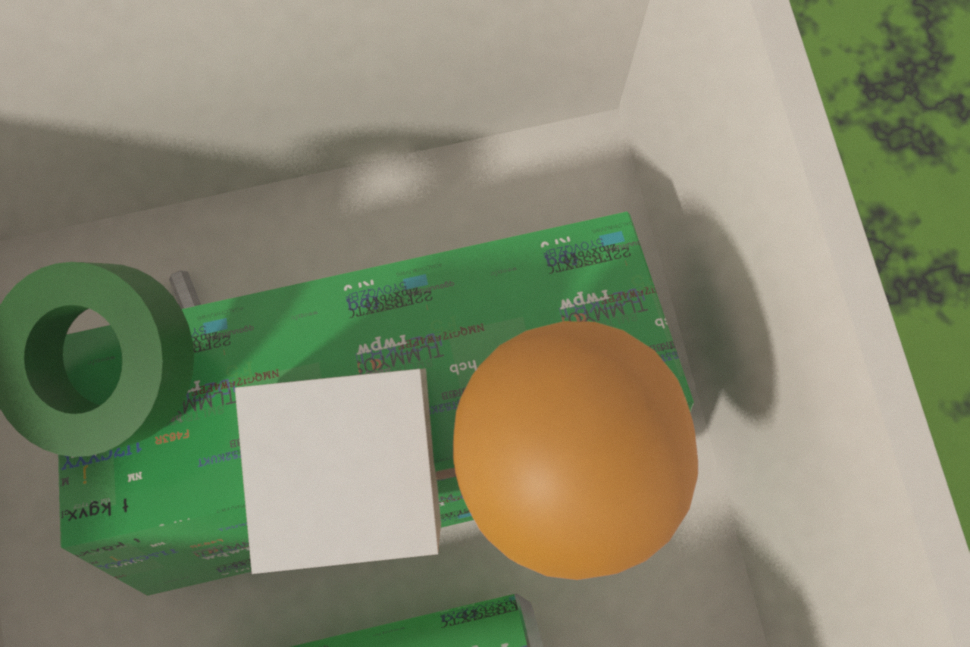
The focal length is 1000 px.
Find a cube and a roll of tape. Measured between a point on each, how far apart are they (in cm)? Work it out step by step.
Cube: pixel (338, 470), depth ≈ 26.7 cm
Roll of tape: pixel (45, 376), depth ≈ 30.4 cm
Gap in the image plane ≈ 9.7 cm
Depth gap = 30.4 - 26.7 = 3.7 cm
Straight-line distance = √(gap in the image plane² + depth gap²) = √(9.7² + 3.7²) = 10.4 cm
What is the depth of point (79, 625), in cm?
38.0
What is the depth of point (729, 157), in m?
0.295
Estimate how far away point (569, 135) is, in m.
0.423
